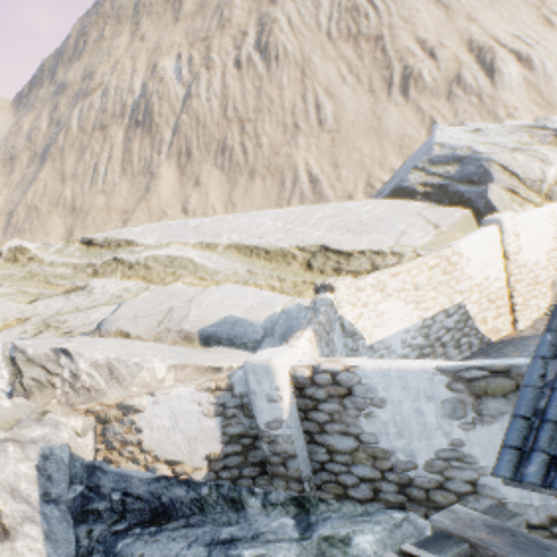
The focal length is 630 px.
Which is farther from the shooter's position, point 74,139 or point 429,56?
point 74,139

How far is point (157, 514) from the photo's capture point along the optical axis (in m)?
7.94

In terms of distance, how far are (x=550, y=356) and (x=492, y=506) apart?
3.80ft

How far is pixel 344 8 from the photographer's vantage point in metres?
66.0

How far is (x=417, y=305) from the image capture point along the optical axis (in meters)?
17.1

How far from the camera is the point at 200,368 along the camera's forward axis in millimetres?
11335

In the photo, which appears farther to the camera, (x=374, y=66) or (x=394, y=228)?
(x=374, y=66)

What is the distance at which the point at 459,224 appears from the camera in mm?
23523

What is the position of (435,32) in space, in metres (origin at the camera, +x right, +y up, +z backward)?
(12.29, 20.02, -61.50)

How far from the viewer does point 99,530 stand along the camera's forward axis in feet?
24.9

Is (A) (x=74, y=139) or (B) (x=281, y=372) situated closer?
(B) (x=281, y=372)

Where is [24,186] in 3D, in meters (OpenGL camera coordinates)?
(-29.98, 10.78, -72.71)

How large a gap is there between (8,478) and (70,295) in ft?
32.9

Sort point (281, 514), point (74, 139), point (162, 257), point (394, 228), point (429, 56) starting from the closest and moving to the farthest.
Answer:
point (281, 514) → point (162, 257) → point (394, 228) → point (429, 56) → point (74, 139)

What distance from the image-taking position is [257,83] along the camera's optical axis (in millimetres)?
63885

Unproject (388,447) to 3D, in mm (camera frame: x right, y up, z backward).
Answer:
(1460, -2369, -8931)

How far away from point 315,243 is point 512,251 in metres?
5.48

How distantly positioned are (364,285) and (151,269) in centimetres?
697

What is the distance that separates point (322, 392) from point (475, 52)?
54.4 metres

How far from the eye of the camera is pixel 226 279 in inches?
771

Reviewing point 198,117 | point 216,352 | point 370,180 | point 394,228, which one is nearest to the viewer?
point 216,352

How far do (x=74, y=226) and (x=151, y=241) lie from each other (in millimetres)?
43854

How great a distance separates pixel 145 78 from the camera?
72869 millimetres
